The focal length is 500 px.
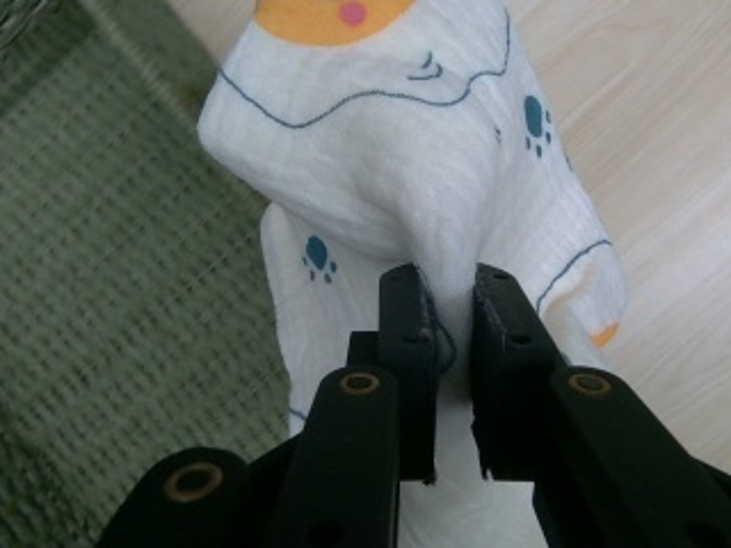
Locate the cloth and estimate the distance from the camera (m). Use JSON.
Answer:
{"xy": [407, 172], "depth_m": 0.084}

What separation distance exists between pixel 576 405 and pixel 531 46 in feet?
0.882

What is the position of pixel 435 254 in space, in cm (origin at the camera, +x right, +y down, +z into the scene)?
(1.2, -0.3, 8.7)

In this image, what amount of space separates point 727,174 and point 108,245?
0.374 m

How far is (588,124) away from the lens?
0.277 metres

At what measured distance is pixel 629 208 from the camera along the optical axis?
0.908 feet

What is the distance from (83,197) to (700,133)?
372 millimetres

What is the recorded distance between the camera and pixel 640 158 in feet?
0.898

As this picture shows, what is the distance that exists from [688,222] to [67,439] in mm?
411

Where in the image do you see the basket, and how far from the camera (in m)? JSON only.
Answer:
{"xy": [42, 297], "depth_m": 0.333}

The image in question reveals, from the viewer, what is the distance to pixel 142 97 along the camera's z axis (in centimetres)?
31.2

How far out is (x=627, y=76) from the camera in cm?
27.1

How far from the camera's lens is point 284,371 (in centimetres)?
31.3

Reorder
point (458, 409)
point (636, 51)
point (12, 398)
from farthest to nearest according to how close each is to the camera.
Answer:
point (12, 398), point (636, 51), point (458, 409)

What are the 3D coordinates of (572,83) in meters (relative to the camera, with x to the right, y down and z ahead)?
(0.119, -0.110, 0.276)

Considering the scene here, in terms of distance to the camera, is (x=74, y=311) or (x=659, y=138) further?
(x=74, y=311)

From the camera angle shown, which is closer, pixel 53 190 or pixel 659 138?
pixel 659 138

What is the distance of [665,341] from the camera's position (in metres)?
0.279

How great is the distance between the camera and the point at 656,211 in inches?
10.81
